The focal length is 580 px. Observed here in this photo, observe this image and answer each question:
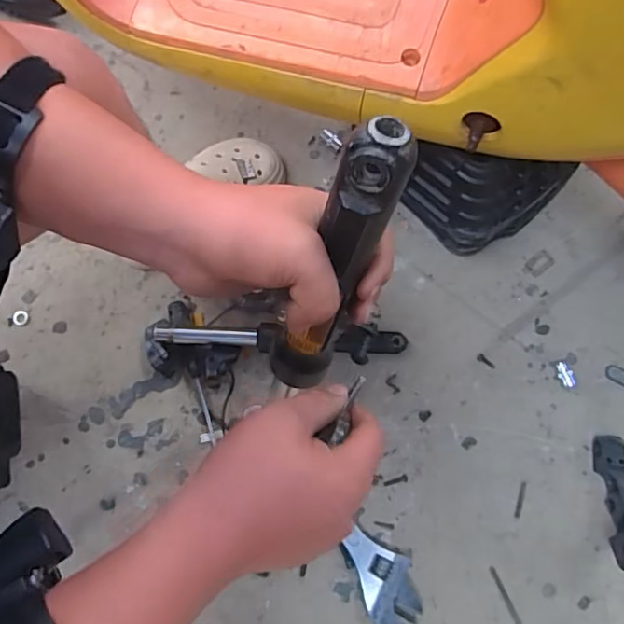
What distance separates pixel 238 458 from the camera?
0.308m

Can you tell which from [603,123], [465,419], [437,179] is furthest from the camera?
[465,419]

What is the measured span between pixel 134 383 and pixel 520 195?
59.7 cm

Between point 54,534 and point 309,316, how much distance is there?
189 mm

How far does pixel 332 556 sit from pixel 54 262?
585 millimetres

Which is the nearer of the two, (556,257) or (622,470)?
(622,470)

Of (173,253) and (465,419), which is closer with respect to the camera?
(173,253)

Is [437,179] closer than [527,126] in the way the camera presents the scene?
No

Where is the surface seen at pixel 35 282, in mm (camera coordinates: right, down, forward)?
(-417, -45, 836)

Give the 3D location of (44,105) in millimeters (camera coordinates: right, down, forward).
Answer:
(-138, -106, 284)

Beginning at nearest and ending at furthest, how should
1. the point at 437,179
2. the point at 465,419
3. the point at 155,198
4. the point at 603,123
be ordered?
the point at 155,198
the point at 603,123
the point at 437,179
the point at 465,419

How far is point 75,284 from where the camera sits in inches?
33.21

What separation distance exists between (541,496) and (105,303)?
688mm

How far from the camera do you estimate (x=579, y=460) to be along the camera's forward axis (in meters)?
0.865

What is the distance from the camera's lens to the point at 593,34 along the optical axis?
47.8cm

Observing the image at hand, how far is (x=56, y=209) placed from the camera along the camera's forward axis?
0.295 m

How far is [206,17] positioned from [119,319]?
1.422ft

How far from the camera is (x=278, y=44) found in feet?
2.070

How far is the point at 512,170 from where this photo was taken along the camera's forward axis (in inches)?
28.96

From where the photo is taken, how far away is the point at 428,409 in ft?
2.814

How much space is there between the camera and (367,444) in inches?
13.28

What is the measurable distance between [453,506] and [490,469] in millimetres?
75

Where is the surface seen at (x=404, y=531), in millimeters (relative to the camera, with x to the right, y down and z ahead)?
(125, 304, 817)
